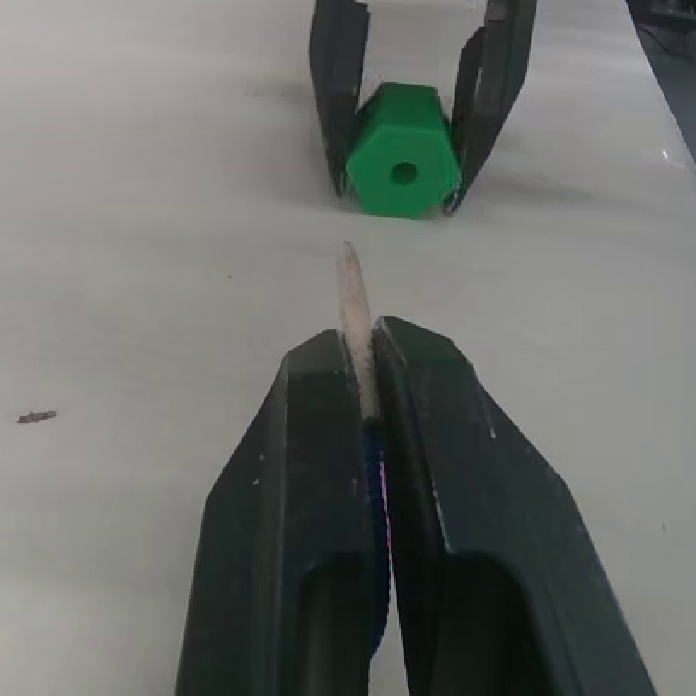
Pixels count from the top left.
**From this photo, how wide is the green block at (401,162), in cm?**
2.8cm.

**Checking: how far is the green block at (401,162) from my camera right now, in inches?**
7.1in.

